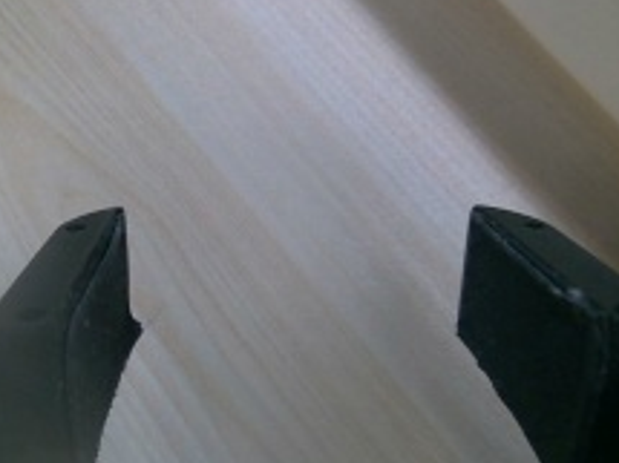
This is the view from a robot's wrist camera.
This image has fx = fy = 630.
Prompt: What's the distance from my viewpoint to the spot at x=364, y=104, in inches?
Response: 6.3 in

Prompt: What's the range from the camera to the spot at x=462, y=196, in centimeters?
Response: 15.6 cm

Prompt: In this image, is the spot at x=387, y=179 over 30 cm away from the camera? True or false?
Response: false

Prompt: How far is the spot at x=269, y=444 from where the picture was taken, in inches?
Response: 6.1 in

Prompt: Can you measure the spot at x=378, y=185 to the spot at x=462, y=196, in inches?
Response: 0.8 in

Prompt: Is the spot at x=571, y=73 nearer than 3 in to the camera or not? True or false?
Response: false

